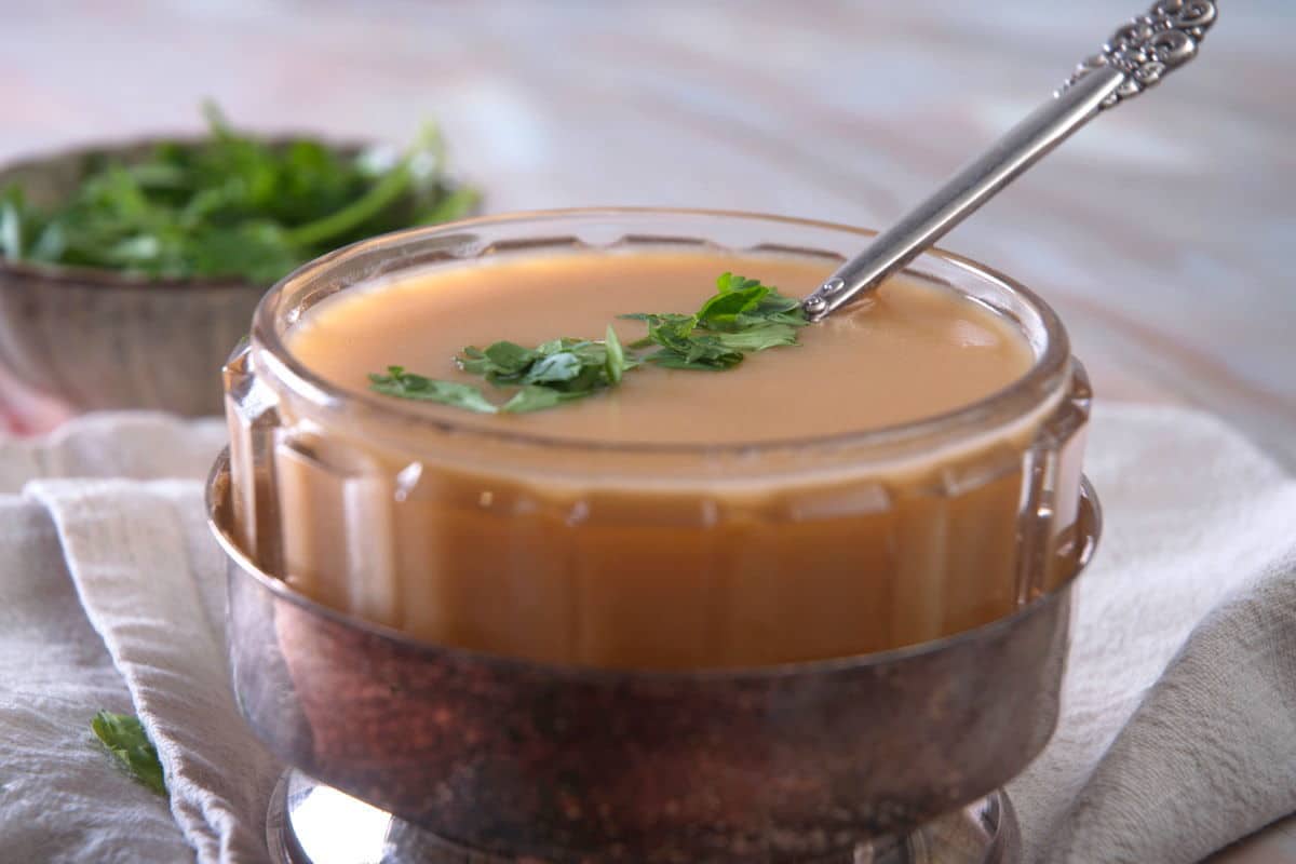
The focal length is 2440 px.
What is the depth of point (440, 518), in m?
0.30
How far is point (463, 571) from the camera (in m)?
0.30
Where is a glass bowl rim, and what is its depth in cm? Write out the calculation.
Location: (886, 434)
Edge pixels: (257, 324), (1067, 369)
Size in the image = √((1067 - 257)² + (369 - 324)²) = 811 px
Real size ≈ 10.4 cm
Distance = focal length × real size / size in the image = 2440 × 10.4 / 811 = 31.3 cm
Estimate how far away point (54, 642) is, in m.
0.41
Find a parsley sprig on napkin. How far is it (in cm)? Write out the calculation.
Location: (130, 747)
Edge pixels: (99, 712), (164, 793)
Size in the image = √((164 - 99)² + (793 - 712)²) = 104 px
Real size ≈ 1.6 cm
Distance = focal length × real size / size in the image = 2440 × 1.6 / 104 = 37.5 cm
